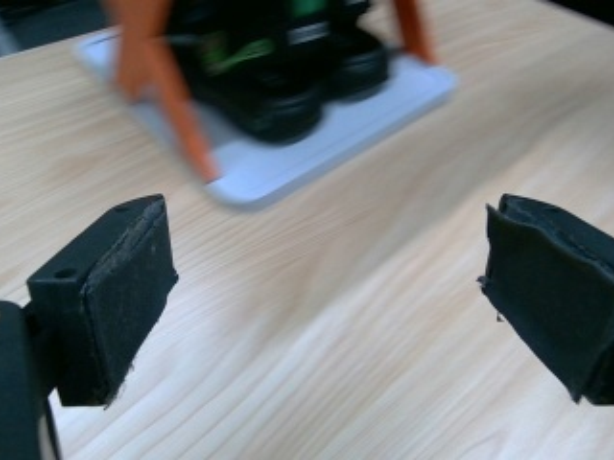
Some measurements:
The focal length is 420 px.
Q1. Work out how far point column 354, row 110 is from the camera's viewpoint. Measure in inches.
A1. 13 in

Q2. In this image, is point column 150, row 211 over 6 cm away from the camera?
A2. Yes

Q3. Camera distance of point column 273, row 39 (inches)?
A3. 11 in

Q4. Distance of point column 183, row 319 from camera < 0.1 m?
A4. No

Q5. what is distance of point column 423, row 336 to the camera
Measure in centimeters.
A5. 22 cm

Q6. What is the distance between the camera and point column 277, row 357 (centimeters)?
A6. 21 cm

